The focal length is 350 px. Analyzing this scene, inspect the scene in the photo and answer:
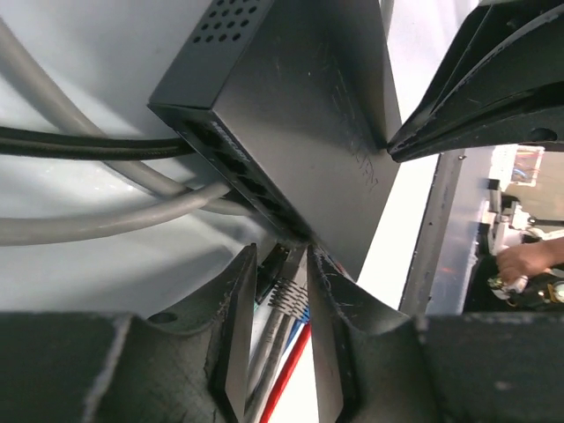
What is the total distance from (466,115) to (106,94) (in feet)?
0.45

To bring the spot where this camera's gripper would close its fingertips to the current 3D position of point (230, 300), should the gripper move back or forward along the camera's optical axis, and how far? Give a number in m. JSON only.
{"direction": "back", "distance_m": 0.061}

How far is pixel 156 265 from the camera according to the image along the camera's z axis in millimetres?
123

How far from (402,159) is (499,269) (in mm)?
963

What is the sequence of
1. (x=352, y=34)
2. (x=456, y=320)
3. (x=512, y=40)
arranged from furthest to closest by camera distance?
1. (x=352, y=34)
2. (x=512, y=40)
3. (x=456, y=320)

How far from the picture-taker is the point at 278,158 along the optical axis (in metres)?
0.11

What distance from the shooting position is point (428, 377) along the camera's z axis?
0.105 ft

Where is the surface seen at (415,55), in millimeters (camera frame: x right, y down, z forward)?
(115, -140, 301)

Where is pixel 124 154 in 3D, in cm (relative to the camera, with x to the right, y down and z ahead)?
(-4.5, -1.7, 9.6)

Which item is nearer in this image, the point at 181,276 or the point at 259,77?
the point at 259,77

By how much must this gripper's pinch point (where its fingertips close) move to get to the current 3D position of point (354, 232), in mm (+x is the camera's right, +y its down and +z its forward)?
(40, -8, 42)

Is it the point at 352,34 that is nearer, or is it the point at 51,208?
the point at 51,208

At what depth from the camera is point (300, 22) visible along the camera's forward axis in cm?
10.7

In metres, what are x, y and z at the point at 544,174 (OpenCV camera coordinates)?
(2.712, -0.421, 3.566)

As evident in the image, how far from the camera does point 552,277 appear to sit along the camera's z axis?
895 millimetres

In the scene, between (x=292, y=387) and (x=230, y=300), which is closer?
(x=230, y=300)

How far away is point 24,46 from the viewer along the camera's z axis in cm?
8.1

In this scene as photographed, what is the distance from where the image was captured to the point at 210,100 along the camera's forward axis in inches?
3.37

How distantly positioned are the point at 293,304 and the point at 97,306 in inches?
3.31

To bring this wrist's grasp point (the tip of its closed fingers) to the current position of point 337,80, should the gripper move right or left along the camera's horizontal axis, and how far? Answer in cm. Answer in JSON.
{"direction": "right", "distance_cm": 2.2}

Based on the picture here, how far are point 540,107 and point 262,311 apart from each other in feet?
0.47

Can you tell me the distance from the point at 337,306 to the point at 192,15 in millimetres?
107

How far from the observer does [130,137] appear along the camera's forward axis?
4.22 inches

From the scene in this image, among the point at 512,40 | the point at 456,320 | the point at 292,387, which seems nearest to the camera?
the point at 456,320

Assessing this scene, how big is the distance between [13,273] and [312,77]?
10.7 cm

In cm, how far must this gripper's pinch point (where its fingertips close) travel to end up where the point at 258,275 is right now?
1.9

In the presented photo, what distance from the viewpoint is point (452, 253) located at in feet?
1.93
